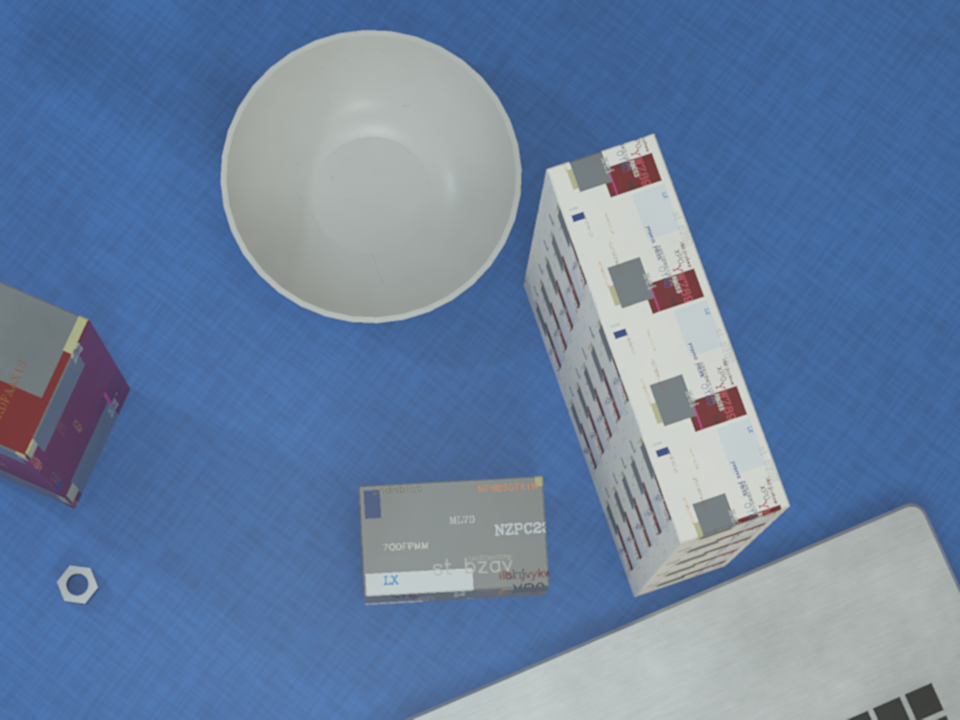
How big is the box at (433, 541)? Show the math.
Physical span ≈ 9.8 cm
Edges: (361, 545), (545, 535)
Span in pixels = sqrt((545 - 361)^2 + (545 - 535)^2) = 184 px
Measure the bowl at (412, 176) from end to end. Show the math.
Physical span ≈ 16.2 cm
Edges: (221, 176), (520, 176)
Span in pixels = 520 - 221 = 299 px
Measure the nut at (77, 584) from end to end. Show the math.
Physical span ≈ 2.2 cm
Edges: (70, 566), (85, 604)
Span in pixels = sqrt((85 - 70)^2 + (604 - 566)^2) = 41 px
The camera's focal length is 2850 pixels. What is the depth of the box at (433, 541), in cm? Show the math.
Distance = focal length * physical span / span in pixels = 2850 * 9.8 / 184 = 151.8 cm
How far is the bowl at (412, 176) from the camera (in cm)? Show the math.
Distance = focal length * physical span / span in pixels = 2850 * 16.2 / 299 = 154.4 cm
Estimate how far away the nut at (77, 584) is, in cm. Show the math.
Distance = focal length * physical span / span in pixels = 2850 * 2.2 / 41 = 152.9 cm
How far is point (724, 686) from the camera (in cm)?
153.5
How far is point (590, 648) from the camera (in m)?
1.54
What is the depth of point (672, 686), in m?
1.53
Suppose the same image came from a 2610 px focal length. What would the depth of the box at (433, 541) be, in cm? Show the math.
Distance = focal length * physical span / span in pixels = 2610 * 9.8 / 184 = 139.0 cm
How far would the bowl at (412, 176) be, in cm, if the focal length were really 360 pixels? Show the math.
Distance = focal length * physical span / span in pixels = 360 * 16.2 / 299 = 19.5 cm
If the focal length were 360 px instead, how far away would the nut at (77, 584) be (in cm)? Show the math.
Distance = focal length * physical span / span in pixels = 360 * 2.2 / 41 = 19.3 cm
